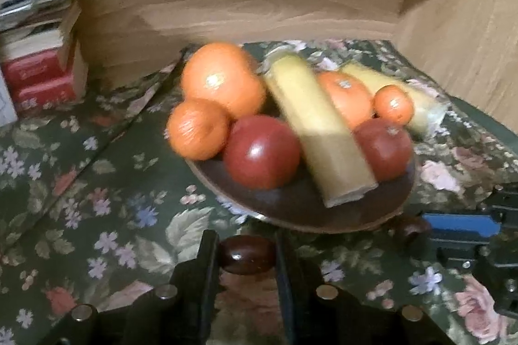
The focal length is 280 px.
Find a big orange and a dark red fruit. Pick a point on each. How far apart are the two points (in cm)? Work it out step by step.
Big orange: at (218, 72), depth: about 17.8 cm
Dark red fruit: at (261, 155), depth: about 16.1 cm
Offset across the image: about 6.2 cm
Depth offset = 17.8 - 16.1 = 1.7 cm
Total distance = sqrt(offset across the image^2 + depth offset^2) = sqrt(6.2^2 + 1.7^2) = 6.4 cm
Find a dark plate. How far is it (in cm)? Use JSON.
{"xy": [294, 206], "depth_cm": 17.2}
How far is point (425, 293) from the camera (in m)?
0.143
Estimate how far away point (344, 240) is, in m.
0.173
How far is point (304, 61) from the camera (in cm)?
18.6
